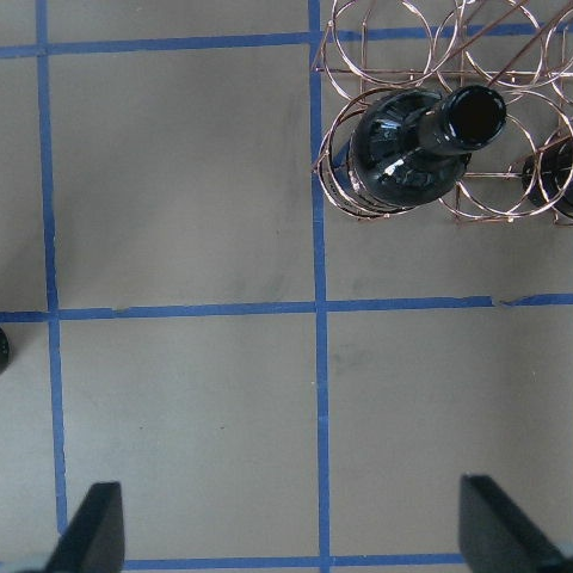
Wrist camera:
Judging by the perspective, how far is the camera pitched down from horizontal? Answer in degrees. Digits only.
86
